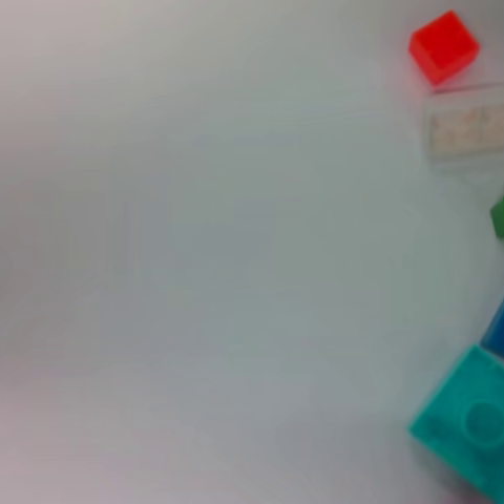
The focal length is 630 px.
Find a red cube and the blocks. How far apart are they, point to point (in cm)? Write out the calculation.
Red cube: at (442, 46), depth ≈ 20.0 cm
Blocks: at (487, 422), depth ≈ 17.8 cm
Gap in the image plane ≈ 11.2 cm
Depth gap = 20.0 - 17.8 = 2.2 cm
Straight-line distance = √(gap in the image plane² + depth gap²) = √(11.2² + 2.2²) = 11.4 cm
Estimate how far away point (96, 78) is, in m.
0.211
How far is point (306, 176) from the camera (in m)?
0.203
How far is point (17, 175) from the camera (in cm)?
20.5
